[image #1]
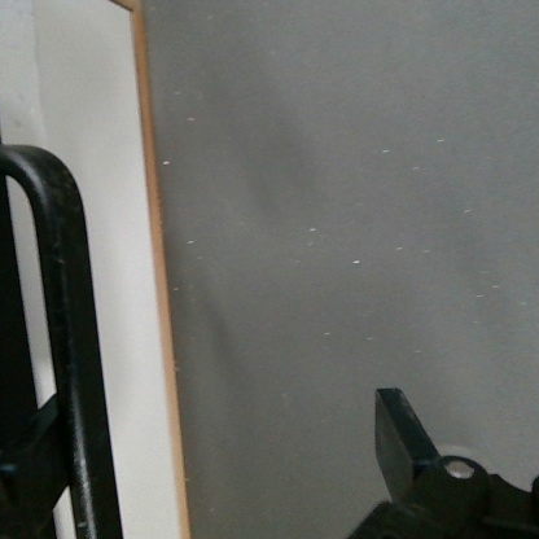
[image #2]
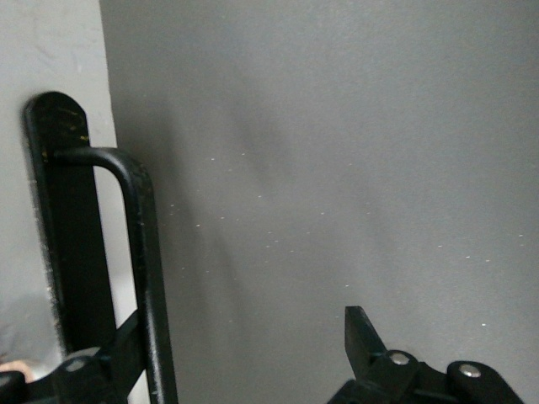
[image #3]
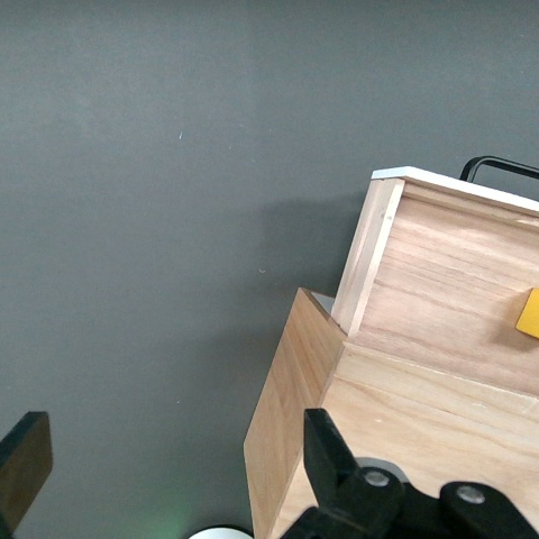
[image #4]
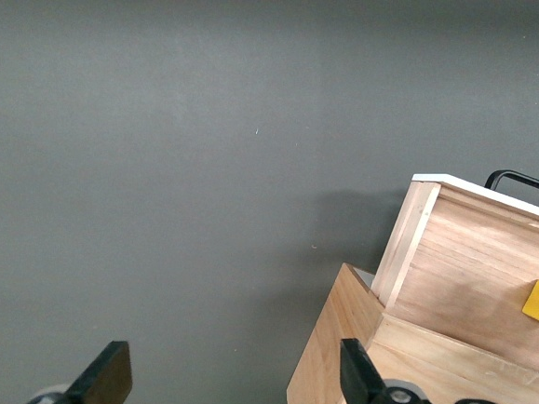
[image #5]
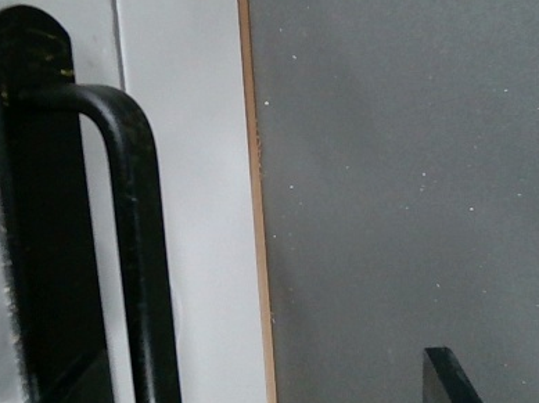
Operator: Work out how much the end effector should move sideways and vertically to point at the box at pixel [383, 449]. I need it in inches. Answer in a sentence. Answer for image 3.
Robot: It needs 7.1 inches right and 5.0 inches down.
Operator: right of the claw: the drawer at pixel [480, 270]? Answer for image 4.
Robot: Yes.
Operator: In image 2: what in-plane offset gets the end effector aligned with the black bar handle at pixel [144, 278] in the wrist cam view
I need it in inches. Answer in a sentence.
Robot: Jog 1.5 inches left and 1.5 inches up.
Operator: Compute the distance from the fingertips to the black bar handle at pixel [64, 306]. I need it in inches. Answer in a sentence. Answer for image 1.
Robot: I'd put it at 2.9 inches.
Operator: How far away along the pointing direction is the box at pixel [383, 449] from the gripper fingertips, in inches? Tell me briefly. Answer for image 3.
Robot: The box at pixel [383, 449]: 9.5 inches.
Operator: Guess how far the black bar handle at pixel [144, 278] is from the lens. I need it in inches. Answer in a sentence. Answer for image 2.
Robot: It's roughly 4.8 inches from the lens.
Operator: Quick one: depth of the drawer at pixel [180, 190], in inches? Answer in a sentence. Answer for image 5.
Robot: The camera is 8.6 inches from the drawer at pixel [180, 190].
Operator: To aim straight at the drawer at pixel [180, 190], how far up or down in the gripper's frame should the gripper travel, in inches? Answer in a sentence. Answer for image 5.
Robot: Shift 2.1 inches up to line up.
